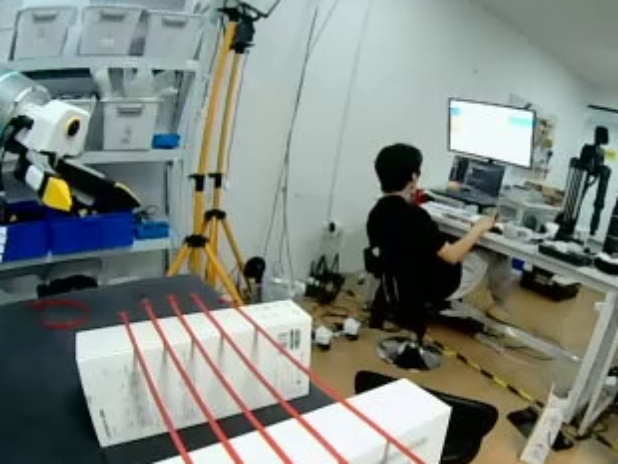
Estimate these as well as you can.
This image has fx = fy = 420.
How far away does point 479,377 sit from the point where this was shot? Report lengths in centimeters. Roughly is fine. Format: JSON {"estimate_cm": 198}
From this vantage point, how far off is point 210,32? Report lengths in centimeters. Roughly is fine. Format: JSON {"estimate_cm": 186}
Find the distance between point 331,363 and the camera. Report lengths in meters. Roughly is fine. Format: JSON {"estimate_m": 2.05}
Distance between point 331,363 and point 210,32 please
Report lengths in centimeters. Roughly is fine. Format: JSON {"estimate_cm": 175}
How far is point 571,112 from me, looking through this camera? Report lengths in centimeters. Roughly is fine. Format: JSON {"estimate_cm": 475}
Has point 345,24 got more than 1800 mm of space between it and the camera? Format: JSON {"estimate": true}
